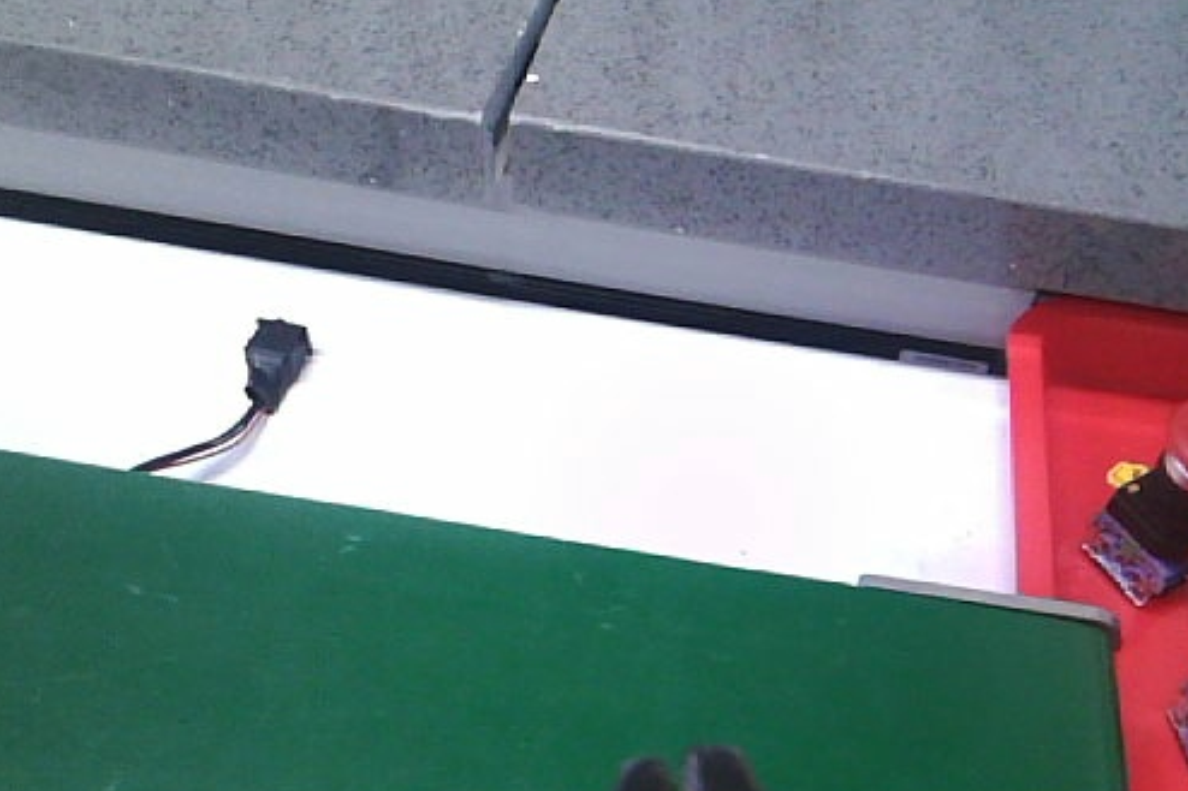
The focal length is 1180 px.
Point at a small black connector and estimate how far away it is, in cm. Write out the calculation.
Location: (280, 349)
Edges: (253, 400), (292, 323)
Size in pixels = sqrt((292 - 253)^2 + (400 - 323)^2) = 86 px
Actual size: about 3.6 cm
Depth = focal length * actual size / size in pixels = 1180 * 3.6 / 86 = 49.4 cm
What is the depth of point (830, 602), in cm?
35.0
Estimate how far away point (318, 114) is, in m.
0.45
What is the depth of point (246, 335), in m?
0.50
